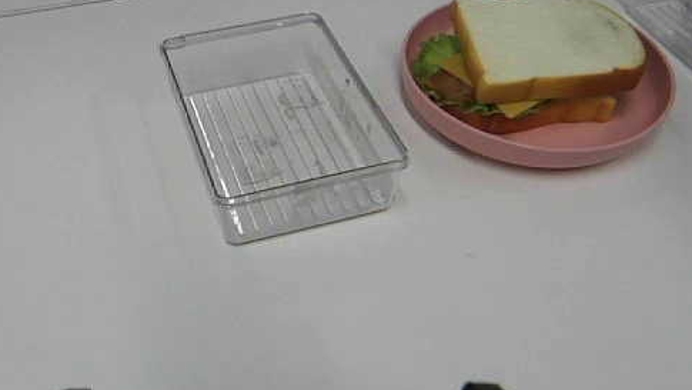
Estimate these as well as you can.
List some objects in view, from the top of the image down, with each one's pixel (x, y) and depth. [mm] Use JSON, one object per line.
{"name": "pink plate", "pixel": [641, 110], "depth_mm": 551}
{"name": "clear plastic tray", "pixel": [287, 136], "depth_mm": 552}

